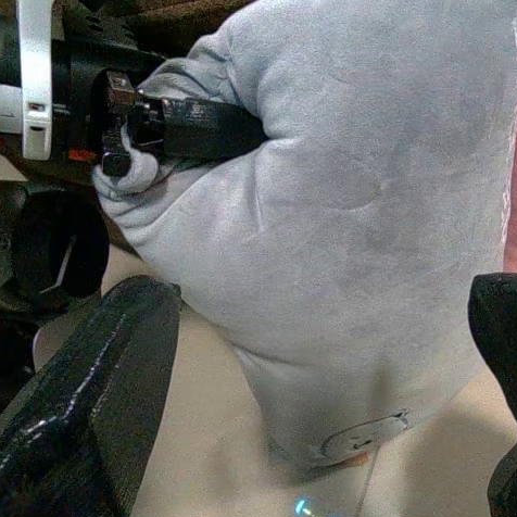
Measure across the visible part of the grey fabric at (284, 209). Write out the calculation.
Actual span ≈ 23.5 cm
Edge pixels: (95, 177), (502, 246)
Apparent span = √((502 − 95)² + (246 − 177)²) = 413 px
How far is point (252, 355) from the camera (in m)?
0.283
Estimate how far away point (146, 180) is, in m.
0.209
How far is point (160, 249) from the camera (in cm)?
23.5
